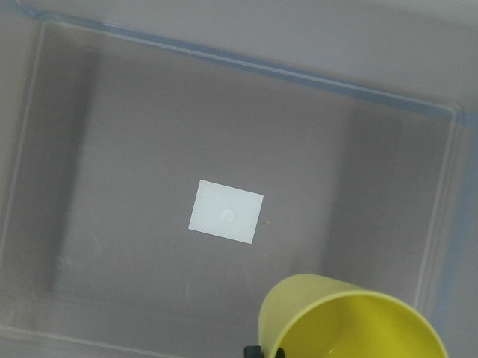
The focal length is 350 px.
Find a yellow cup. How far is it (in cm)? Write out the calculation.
Position in the image: (351, 324)
Edge pixels: (258, 315), (421, 315)
Size in the image = 421 - 258 = 163 px
True size: about 9.7 cm
Distance from the camera = focal length * true size / size in the image = 350 * 9.7 / 163 = 20.8 cm
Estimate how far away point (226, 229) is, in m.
0.241
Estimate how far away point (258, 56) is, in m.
0.238
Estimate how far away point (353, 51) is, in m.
0.241
